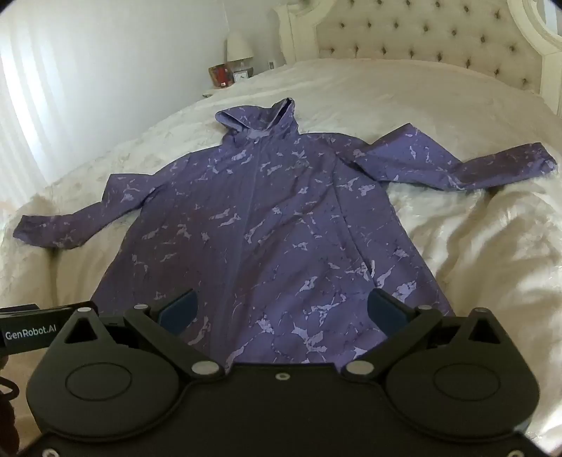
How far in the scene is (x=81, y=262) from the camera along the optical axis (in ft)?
1.200

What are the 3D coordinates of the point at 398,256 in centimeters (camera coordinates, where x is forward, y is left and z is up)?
(28.2, -13.3, -2.4)

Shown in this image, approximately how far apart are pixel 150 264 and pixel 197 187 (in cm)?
20.2

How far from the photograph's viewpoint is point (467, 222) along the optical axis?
0.302m

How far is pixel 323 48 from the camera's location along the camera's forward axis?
121.9cm

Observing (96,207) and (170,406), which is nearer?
(170,406)

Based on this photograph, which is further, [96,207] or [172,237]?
[96,207]

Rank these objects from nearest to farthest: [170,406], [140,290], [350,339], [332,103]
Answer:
1. [170,406]
2. [350,339]
3. [140,290]
4. [332,103]

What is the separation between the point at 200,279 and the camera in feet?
1.005

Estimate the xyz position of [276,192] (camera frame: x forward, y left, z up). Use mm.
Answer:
(435, 11, 71)

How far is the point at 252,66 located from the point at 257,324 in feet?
6.116

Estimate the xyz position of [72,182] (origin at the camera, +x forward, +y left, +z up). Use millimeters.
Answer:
(587, 637, 159)

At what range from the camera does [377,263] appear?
283 mm

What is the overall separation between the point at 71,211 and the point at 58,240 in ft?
0.451

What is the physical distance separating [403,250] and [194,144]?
0.582 m

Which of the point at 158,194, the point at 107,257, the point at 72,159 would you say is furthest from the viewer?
the point at 72,159

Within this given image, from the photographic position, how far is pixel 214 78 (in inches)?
59.99

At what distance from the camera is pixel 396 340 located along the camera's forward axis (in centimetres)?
6.8

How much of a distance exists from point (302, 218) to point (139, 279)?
238 millimetres

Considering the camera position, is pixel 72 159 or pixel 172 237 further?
pixel 72 159

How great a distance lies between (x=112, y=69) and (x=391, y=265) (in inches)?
65.86

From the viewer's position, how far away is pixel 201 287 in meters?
0.296

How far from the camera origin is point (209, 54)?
1455 millimetres
